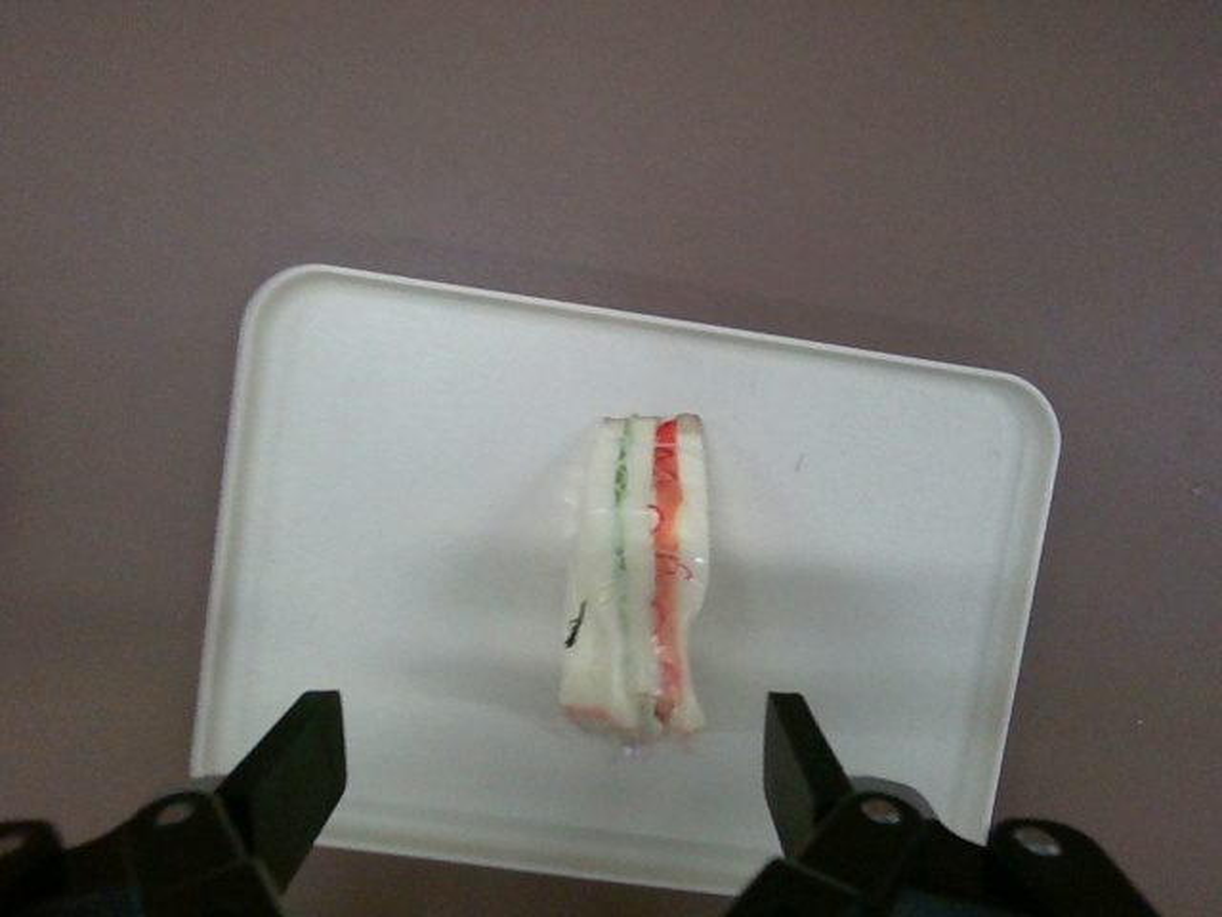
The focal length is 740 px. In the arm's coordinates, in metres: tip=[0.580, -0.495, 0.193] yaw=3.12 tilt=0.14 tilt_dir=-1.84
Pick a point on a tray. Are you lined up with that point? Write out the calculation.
Tray: pixel (382, 478)
Where the gripper would land: (574, 579)
Error right in the image ≈ -0.089 m
Error up in the image ≈ 0.043 m
Image right, in the arm's axes = (cos(yaw), sin(yaw)) = (cos(3.12), sin(3.12)) = (-1.000, 0.022)
Image up, in the arm's axes = (-sin(yaw), cos(yaw)) = (-0.022, -1.000)
Move = error right × image right + error up × image up = -0.089 × (-1.000, 0.022) + 0.043 × (-0.022, -1.000) = (0.088, -0.045) m
New position = tip + move = (0.580, -0.495) + (0.088, -0.045) = (0.668, -0.540) m
Distance to move = √(0.088² + (-0.045)²) = 0.099 m
Lined up (within 0.02 m)? 0.099 ≥ 0.02, so no
